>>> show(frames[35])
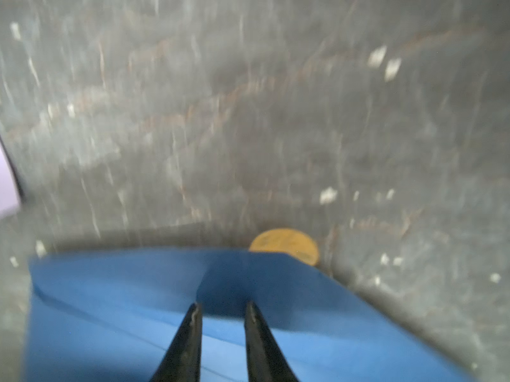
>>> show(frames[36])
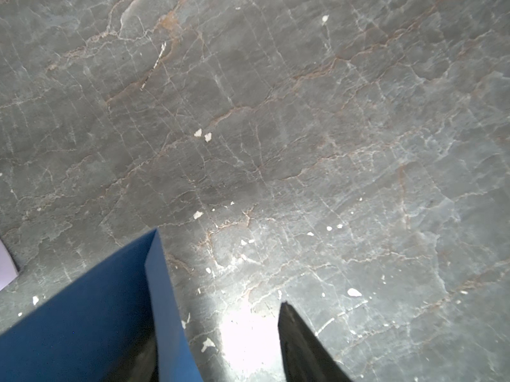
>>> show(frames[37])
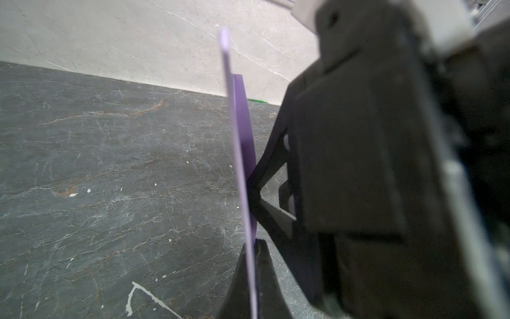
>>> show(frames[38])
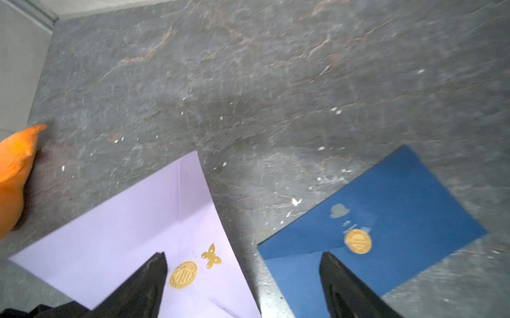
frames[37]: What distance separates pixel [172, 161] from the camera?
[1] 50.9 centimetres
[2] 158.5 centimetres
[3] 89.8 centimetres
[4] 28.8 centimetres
[4] 28.8 centimetres
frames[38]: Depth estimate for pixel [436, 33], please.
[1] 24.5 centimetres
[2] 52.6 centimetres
[1] 24.5 centimetres
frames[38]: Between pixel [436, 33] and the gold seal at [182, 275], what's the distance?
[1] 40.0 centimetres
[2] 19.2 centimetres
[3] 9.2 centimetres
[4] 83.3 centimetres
[1] 40.0 centimetres
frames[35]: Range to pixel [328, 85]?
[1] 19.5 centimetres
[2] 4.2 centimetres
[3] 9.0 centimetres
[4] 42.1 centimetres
[3] 9.0 centimetres
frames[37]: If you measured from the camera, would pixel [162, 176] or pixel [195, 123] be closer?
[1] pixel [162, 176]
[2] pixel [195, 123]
[1] pixel [162, 176]
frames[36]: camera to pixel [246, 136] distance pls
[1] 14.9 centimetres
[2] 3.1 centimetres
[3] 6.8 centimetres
[1] 14.9 centimetres
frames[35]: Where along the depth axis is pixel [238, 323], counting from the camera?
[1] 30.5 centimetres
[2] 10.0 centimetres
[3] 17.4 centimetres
[2] 10.0 centimetres
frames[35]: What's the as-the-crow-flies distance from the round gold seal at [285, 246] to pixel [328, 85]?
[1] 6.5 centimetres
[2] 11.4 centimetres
[1] 6.5 centimetres
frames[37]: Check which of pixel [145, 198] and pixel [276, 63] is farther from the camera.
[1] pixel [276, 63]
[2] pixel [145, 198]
[1] pixel [276, 63]
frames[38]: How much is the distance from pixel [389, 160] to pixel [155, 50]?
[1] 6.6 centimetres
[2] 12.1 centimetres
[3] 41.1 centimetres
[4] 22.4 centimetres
[3] 41.1 centimetres
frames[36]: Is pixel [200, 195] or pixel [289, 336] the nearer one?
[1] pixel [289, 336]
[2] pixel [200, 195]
[1] pixel [289, 336]
